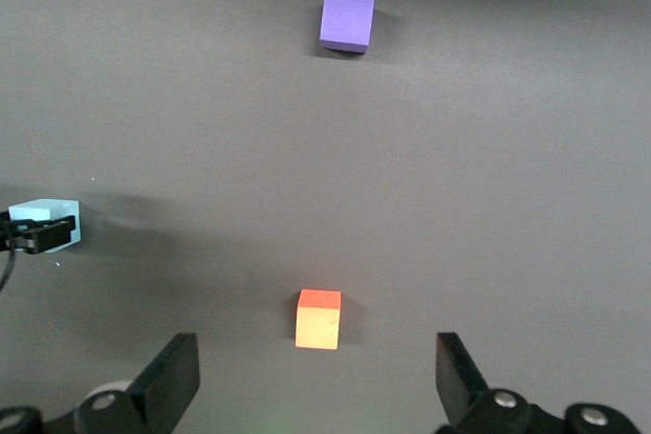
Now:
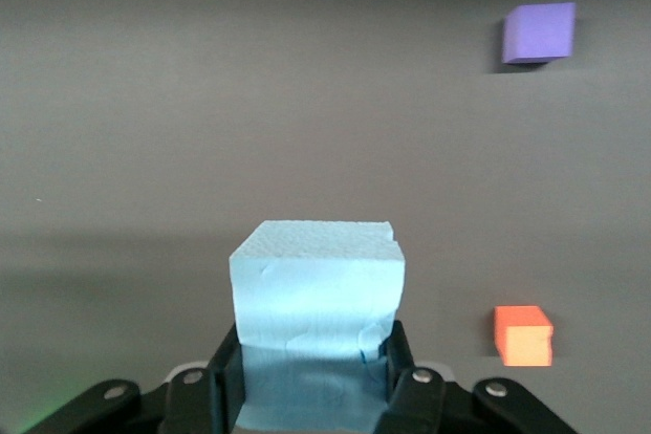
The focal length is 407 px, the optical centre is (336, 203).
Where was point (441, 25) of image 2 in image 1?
[265, 0]
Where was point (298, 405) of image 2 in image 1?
out of view
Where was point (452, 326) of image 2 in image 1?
[259, 306]
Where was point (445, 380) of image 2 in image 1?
on the gripper
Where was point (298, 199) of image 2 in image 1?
[110, 158]
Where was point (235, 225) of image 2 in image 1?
[41, 178]
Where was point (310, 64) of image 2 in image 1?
[132, 18]
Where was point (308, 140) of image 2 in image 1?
[125, 98]
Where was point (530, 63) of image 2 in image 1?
[345, 51]
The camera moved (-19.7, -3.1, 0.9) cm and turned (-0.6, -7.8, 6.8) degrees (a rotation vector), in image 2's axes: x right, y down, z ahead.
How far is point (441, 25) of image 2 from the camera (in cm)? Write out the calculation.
Match in image 1: (265, 0)
Lens distortion: small
With the camera's turn undone = (265, 0) rotated by (0.6, 7.8, -6.8) degrees = (297, 5)
Shift in x = 297 − 441 = -144 px
Pixels from centre = 297 − 336 = -39 px
Depth = (focal length × move right − pixels from centre × move ahead) ÷ shift = (407 × (-19.7) − (-39) × 0.9) ÷ (-144) = (-8017.9 − (-35.1)) ÷ (-144) = -7982.8 ÷ (-144) = 55.4 cm
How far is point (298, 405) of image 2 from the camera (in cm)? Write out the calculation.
Match in image 1: out of view, so can't triangulate
Estimated depth ≈ 15.0 cm
